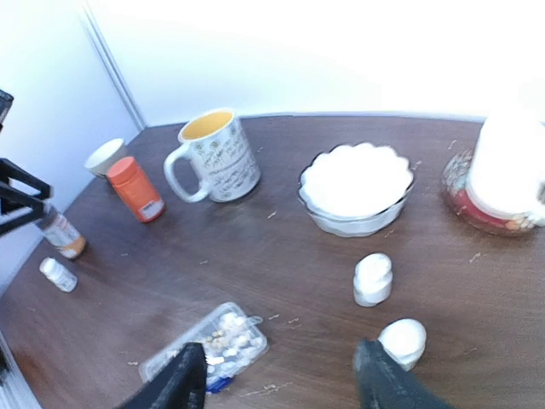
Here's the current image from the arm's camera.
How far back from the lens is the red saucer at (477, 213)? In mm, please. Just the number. 287
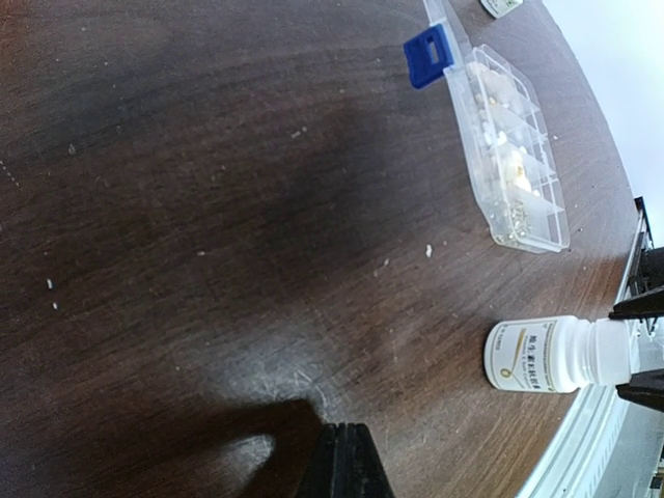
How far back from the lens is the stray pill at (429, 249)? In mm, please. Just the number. 141
